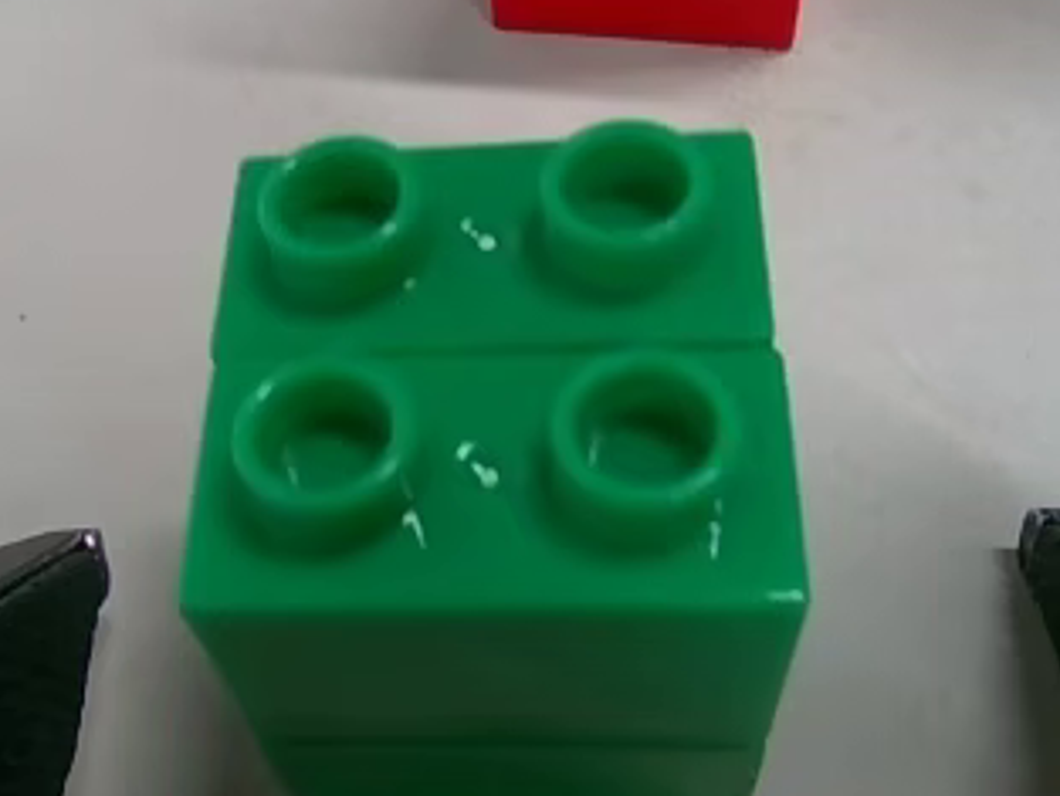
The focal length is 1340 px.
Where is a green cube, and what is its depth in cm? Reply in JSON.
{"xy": [499, 577], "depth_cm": 7.1}
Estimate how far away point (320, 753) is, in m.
0.084
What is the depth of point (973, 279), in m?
0.120
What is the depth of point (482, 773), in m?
0.085
